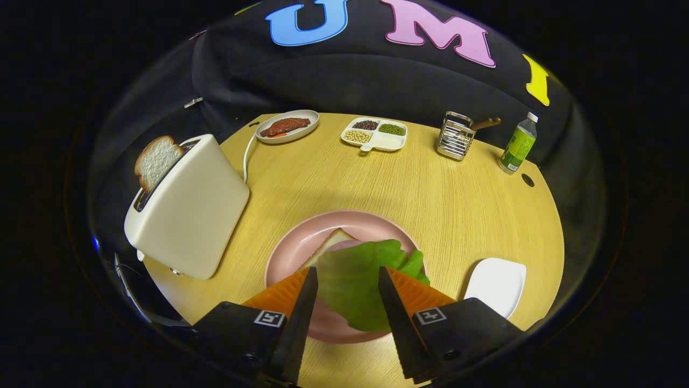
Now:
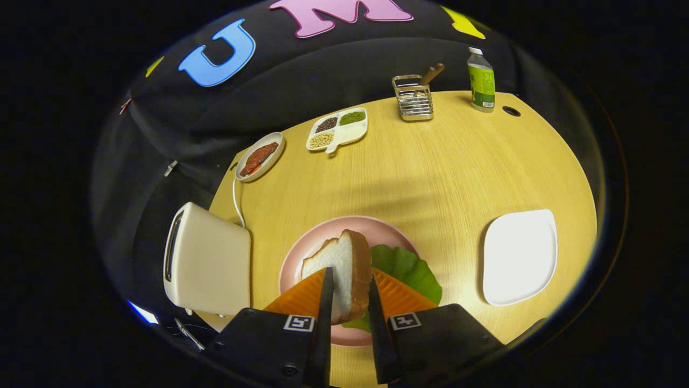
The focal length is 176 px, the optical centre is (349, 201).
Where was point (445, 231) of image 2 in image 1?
[442, 255]
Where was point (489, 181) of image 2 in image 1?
[488, 228]
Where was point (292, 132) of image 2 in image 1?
[329, 117]
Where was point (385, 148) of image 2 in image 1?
[414, 168]
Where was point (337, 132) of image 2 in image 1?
[375, 136]
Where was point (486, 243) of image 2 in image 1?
[472, 275]
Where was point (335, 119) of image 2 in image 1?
[375, 124]
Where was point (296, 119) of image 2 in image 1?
[338, 108]
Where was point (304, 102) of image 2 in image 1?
[355, 96]
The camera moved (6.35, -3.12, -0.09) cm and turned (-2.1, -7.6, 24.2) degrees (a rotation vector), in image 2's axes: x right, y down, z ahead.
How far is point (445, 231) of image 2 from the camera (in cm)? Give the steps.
In image 1: (442, 255)
Lens distortion: too large to triangulate
Estimated depth ≈ 20.4 cm
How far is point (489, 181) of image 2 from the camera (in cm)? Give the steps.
In image 1: (488, 228)
Lens distortion: too large to triangulate
Estimated depth ≈ 20.9 cm
